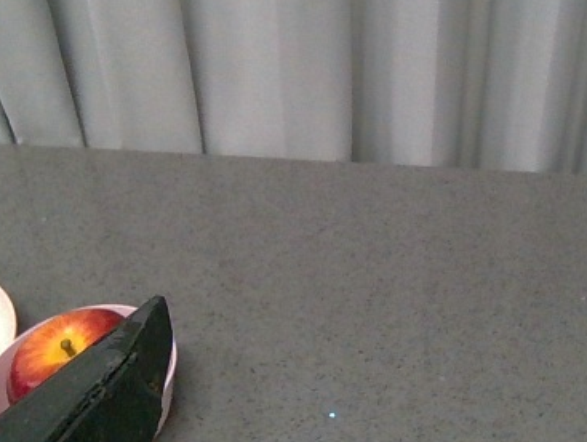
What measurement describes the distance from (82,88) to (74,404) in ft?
2.411

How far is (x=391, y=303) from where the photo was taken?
533 millimetres

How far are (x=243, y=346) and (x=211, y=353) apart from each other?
2.4 centimetres

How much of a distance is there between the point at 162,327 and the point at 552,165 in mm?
694

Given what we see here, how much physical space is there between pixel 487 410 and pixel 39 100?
0.590 metres

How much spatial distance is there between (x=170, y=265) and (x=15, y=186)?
244 mm

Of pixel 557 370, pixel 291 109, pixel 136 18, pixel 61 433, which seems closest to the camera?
pixel 61 433

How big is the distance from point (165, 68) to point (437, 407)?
0.457 metres

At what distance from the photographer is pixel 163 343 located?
0.102m

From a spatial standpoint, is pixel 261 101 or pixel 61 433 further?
pixel 261 101

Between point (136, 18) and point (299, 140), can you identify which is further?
point (299, 140)

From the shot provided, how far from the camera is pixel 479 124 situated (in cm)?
72.1

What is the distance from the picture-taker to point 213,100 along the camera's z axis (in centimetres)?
73.1

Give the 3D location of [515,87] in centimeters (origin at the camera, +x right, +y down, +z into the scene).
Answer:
(24.4, -14.7, 67.1)

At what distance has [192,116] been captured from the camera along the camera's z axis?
0.740 meters

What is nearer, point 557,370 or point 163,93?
point 557,370

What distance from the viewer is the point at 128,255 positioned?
0.615 metres

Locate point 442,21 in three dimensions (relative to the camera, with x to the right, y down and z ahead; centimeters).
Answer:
(15.1, -20.2, 62.2)

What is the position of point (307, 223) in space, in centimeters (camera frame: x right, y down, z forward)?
(1.5, 0.2, 63.7)

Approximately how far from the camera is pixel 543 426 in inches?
16.66

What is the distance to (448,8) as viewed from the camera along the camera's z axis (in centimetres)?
62.0

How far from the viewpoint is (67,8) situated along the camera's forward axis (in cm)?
69.8

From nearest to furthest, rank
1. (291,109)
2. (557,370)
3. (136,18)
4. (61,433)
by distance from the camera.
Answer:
(61,433), (557,370), (136,18), (291,109)
